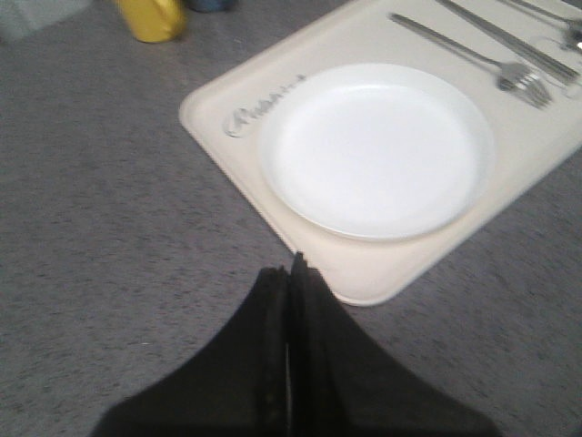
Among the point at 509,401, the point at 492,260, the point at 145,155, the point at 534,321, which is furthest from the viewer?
the point at 145,155

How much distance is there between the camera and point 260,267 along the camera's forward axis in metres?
0.332

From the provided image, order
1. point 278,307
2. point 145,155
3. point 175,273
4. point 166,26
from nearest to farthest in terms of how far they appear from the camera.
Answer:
point 278,307 → point 175,273 → point 145,155 → point 166,26

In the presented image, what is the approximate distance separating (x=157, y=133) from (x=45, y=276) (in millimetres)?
159

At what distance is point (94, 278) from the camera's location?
344 mm

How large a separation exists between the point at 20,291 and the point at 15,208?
87 millimetres

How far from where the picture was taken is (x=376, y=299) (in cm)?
29.8

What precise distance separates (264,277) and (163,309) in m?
0.238

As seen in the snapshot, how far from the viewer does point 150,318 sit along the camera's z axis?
31.9 centimetres

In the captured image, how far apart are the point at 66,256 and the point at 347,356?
13.48 inches

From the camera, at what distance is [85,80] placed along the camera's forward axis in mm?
489

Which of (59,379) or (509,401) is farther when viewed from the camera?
(59,379)

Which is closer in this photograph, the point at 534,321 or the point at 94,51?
the point at 534,321

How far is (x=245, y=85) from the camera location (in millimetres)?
452

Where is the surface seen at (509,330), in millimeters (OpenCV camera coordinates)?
(138, 84, 284)

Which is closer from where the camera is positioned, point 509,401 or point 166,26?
point 509,401

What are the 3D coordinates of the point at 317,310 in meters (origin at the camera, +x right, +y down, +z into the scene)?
(0.005, 0.023, 0.090)

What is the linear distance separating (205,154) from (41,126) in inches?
7.25

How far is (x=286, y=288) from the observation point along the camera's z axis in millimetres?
107

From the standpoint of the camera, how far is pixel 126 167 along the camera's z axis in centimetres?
40.7

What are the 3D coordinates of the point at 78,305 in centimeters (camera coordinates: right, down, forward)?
(-15.7, 7.9, 33.2)

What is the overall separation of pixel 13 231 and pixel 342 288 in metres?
0.281

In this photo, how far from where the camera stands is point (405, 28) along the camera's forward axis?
1.544ft
